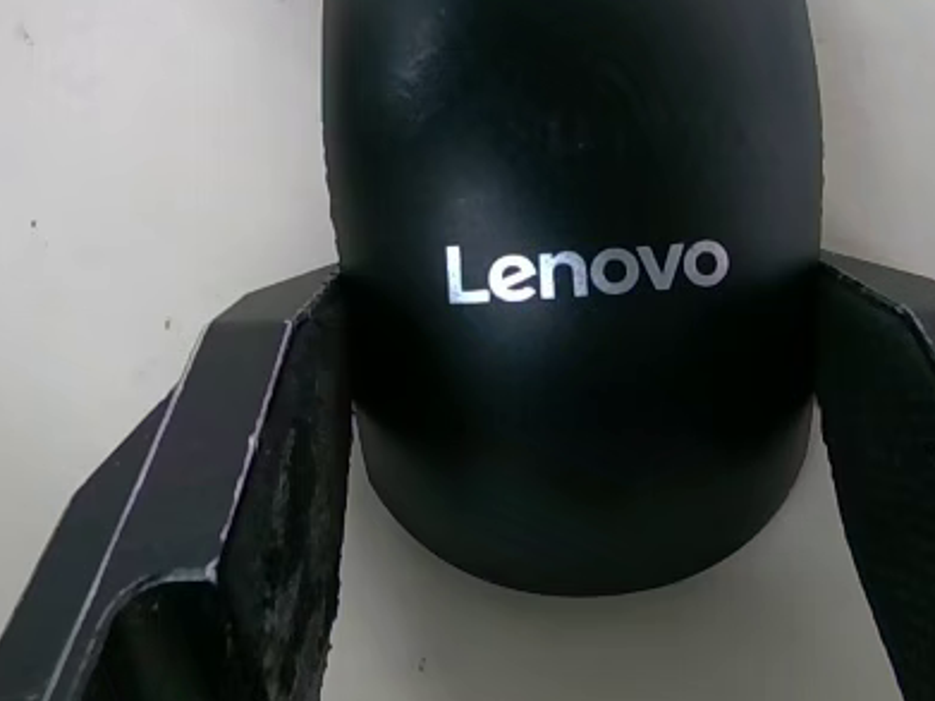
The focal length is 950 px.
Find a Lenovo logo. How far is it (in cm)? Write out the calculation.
Location: (517, 278)
Endpoints: (448, 276), (728, 268)
Size in the image = √((728 - 448)² + (276 - 268)²) = 280 px
Actual size ≈ 2.6 cm
Distance from the camera = focal length × actual size / size in the image = 950 × 2.6 / 280 = 8.8 cm
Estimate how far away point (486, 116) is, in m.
0.091
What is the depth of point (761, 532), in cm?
10.2
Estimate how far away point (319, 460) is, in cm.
7.9
